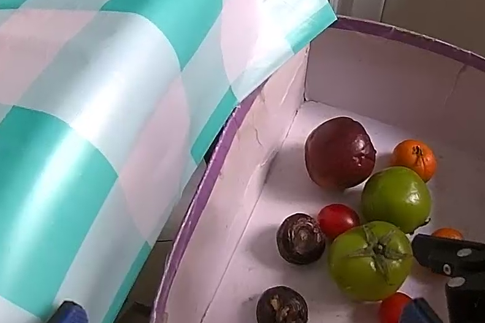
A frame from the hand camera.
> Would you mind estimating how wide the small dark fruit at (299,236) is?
39 mm
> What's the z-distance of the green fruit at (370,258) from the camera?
255 mm
